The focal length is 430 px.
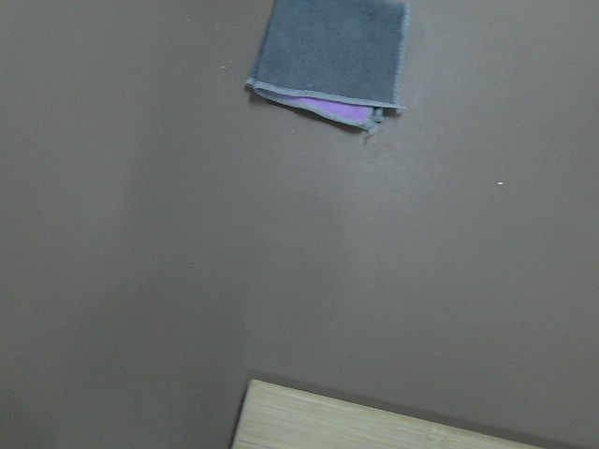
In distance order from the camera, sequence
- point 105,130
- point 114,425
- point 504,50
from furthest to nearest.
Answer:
point 504,50 → point 105,130 → point 114,425

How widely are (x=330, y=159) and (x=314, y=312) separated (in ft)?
0.43

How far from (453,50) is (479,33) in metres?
0.03

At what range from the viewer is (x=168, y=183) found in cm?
36.2

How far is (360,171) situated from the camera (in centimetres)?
37.7

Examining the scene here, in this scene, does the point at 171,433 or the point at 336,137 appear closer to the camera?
the point at 171,433

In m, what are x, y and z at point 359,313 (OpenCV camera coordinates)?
(0.048, 0.074, 0.353)

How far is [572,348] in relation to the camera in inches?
14.19

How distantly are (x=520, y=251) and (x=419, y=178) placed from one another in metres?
0.11

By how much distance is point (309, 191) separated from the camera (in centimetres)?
37.0

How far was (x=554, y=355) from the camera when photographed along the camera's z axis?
35.8 cm

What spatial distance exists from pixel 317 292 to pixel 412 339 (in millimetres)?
86

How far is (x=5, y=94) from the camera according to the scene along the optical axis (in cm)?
36.6

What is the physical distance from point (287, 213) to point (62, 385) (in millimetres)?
217

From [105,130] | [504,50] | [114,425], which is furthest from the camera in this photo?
[504,50]

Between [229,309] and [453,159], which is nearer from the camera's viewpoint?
[229,309]

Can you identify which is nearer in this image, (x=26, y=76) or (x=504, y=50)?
(x=26, y=76)

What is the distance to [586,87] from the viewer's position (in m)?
0.41

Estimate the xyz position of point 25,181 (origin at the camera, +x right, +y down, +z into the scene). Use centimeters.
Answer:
(-22.5, -3.4, 35.3)

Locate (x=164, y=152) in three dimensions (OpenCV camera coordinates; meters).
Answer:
(-0.116, -0.060, 0.367)

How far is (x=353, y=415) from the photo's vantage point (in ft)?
1.05

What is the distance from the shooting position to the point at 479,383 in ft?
1.14

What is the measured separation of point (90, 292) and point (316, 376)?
190mm
